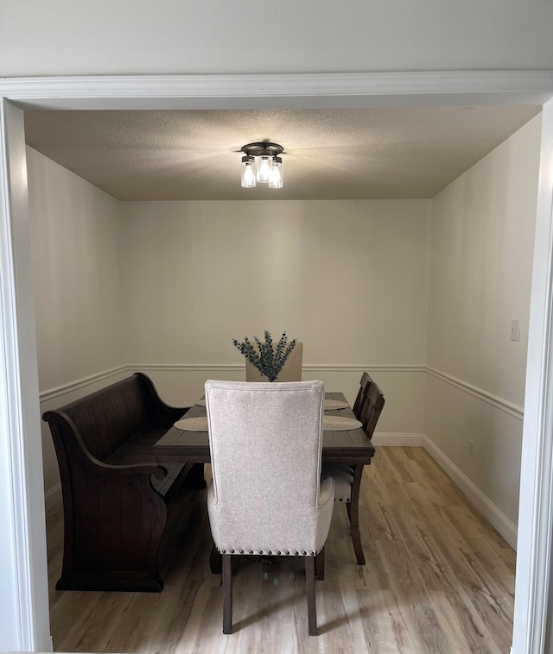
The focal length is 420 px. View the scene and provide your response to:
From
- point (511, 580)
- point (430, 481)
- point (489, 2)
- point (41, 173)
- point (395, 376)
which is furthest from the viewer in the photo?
point (395, 376)

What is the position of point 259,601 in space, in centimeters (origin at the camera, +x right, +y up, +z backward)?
(-8, -132, -201)

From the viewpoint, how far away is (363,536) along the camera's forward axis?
2.59 meters

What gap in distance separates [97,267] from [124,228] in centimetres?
73

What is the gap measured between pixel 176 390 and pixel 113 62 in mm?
3356

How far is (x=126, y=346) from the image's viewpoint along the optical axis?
4.30 meters

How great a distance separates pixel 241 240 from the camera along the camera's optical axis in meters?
4.18

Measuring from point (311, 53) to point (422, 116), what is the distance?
3.54ft

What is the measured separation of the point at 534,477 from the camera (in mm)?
1439

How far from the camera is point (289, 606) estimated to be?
6.49 ft

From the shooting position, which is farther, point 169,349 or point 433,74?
point 169,349

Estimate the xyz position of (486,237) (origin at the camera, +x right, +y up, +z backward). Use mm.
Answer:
(1432, 609, -2857)

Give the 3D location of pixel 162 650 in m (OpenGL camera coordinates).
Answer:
(-0.46, -1.32, -1.71)

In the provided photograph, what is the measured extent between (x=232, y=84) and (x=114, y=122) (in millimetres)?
1204

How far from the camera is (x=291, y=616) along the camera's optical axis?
1.91 meters

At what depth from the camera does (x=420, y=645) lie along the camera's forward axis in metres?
1.73

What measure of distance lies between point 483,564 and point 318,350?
2336 mm

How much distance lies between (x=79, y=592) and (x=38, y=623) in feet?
1.97

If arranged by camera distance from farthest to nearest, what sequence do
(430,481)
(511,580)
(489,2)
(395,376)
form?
(395,376) > (430,481) > (511,580) > (489,2)

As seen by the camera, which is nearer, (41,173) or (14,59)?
(14,59)

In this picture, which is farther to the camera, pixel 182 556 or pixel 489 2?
pixel 182 556

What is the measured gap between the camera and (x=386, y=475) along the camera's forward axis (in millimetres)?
3512

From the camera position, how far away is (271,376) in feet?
8.51
